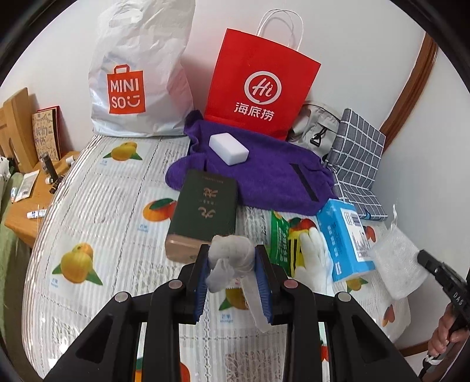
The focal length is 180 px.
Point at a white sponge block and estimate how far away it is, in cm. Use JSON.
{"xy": [226, 146], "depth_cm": 36.2}
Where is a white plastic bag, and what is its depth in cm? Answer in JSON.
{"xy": [137, 81], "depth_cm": 23.0}
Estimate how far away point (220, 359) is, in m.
0.164
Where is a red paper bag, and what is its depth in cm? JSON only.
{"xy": [261, 80], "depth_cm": 32.8}
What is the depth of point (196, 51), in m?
0.342
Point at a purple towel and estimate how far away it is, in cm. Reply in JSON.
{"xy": [281, 175], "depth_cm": 41.0}
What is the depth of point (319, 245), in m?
0.260
